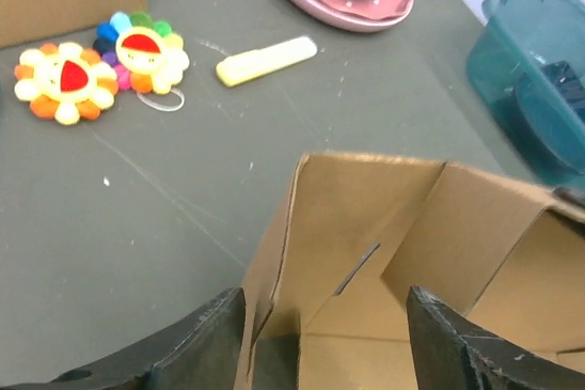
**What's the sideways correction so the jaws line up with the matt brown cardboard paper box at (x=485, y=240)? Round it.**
About 6 centimeters to the right, I think.

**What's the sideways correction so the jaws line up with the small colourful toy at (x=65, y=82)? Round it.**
About 19 centimeters to the left, I think.

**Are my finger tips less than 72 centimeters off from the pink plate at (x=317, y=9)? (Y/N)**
Y

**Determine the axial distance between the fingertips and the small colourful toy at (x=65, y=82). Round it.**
The small colourful toy at (x=65, y=82) is 20 centimeters ahead.

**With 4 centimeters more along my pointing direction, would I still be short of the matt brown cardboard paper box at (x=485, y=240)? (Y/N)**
N

